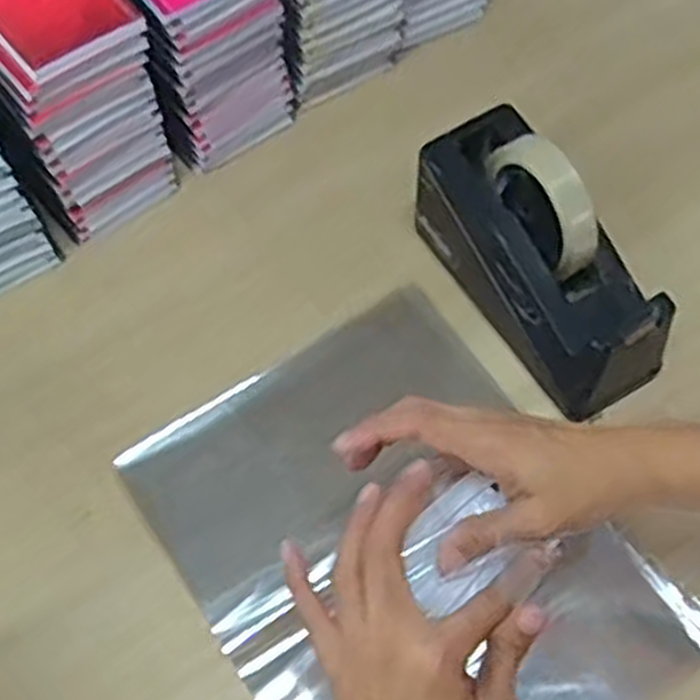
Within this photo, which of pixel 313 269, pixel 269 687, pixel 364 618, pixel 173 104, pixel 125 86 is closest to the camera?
pixel 364 618

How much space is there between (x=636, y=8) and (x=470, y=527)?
55.9 centimetres

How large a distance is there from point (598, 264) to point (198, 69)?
0.312 meters

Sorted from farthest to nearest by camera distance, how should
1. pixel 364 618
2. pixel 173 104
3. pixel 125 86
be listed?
pixel 173 104
pixel 125 86
pixel 364 618

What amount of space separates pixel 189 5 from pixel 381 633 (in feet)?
1.413

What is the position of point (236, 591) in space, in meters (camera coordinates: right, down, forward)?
(-0.075, 0.159, 0.578)

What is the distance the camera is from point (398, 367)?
2.097ft

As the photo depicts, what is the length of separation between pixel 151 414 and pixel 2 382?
11.3 centimetres

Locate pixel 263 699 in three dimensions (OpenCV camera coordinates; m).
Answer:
(-0.054, 0.217, 0.539)

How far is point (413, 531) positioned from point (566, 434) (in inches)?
3.65

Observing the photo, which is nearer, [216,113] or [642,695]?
[642,695]

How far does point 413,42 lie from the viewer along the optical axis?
2.637 ft

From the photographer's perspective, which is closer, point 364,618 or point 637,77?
point 364,618

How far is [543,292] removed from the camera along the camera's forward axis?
1.985 feet

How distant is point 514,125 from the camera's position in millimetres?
651

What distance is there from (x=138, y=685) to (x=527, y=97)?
561 millimetres

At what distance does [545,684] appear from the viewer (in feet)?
1.771

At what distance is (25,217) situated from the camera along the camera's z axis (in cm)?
65.4

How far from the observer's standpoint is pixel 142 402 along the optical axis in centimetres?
69.9

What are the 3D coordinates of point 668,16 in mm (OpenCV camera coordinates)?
(270, -280, 807)

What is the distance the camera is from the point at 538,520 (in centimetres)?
43.1

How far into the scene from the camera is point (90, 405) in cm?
68.6

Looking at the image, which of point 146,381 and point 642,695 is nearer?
point 642,695
